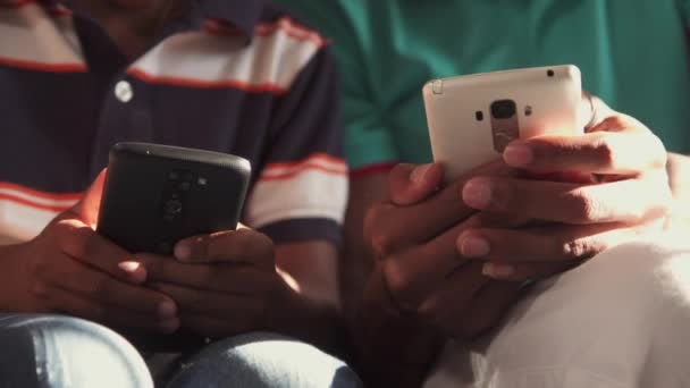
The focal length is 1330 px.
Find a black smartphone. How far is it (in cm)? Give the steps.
Location: (169, 209)
Opposite edges: (140, 349), (181, 148)
Span in the image = sqrt((181 - 140)^2 + (349 - 148)^2) = 205 px
True span ≈ 10.8 cm
Distance = focal length * true span / span in the image = 1330 * 10.8 / 205 = 70.1 cm
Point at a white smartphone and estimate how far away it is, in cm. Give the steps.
Location: (498, 112)
Opposite edges: (429, 133), (581, 89)
Span in the image = sqrt((581 - 429)^2 + (133 - 89)^2) = 158 px
True span ≈ 8.2 cm
Distance = focal length * true span / span in the image = 1330 * 8.2 / 158 = 69.0 cm
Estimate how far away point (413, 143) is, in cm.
91.9
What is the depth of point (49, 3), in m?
0.861
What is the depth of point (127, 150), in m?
0.678
